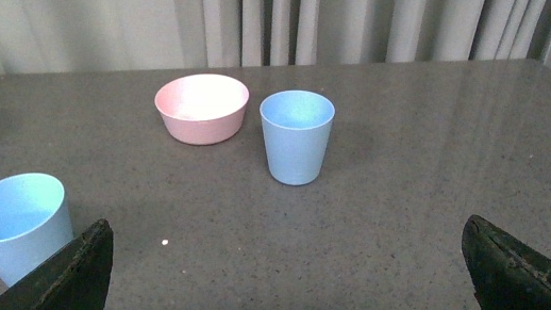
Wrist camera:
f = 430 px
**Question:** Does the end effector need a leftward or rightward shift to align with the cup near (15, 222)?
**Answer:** For the cup near (15, 222), it's left.

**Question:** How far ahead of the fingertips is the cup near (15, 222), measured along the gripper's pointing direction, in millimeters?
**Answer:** Roughly 196 mm.

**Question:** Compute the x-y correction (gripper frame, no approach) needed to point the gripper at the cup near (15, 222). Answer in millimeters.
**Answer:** The gripper should go 210 mm to the left and 175 mm down.

